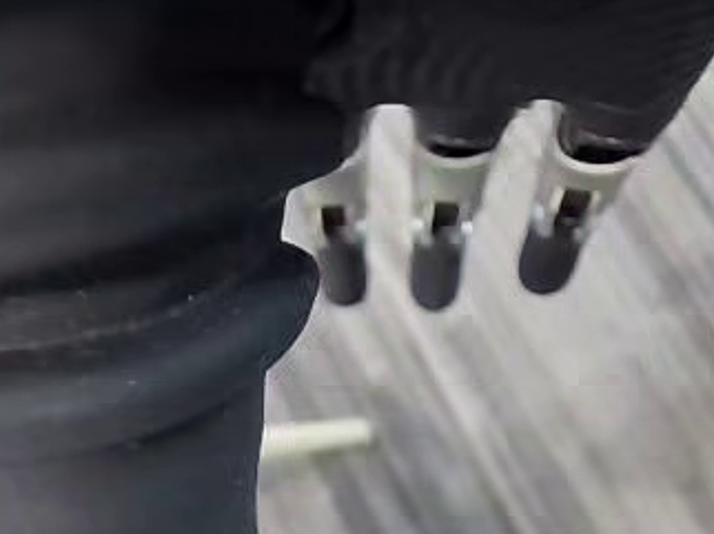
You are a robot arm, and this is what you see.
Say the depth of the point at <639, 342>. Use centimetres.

58.6

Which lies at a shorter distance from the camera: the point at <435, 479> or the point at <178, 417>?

point at <178, 417>

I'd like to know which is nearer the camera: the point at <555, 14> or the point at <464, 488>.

point at <555, 14>

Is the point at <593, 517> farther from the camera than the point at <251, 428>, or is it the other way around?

point at <593, 517>

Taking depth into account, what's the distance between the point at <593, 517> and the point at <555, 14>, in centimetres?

61.7

